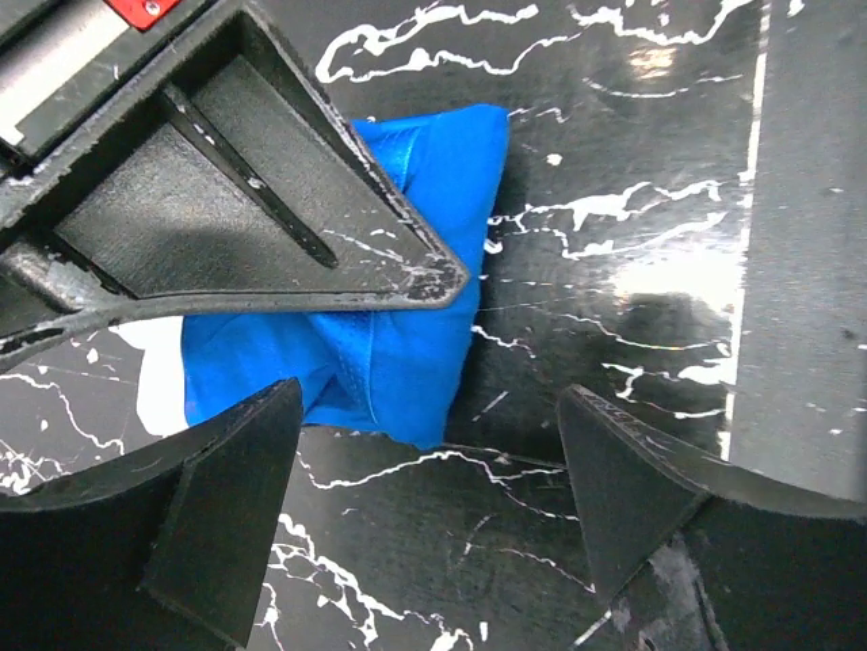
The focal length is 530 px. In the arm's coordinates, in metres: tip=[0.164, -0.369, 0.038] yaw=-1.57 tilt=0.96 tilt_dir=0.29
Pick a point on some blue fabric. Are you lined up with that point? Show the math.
Blue fabric: at (377, 372)
Spot straight below the gripper: (433, 397)
Error right in the picture ≈ -0.012 m
Error up in the picture ≈ 0.007 m
Picture right, in the arm's axes = (cos(yaw), sin(yaw)) = (cos(-1.57), sin(-1.57)) = (0.001, -1.000)
Picture up, in the arm's axes = (-sin(yaw), cos(yaw)) = (1.000, 0.001)
Move = error right × picture right + error up × picture up = -0.012 × (0.001, -1.000) + 0.007 × (1.000, 0.001) = (0.007, 0.012) m
New position = tip + move = (0.164, -0.369) + (0.007, 0.012) = (0.171, -0.357) m
Distance to move = √(0.007² + 0.012²) = 0.014 m
Lined up (within 0.02 m)? 0.014 < 0.02, so yes
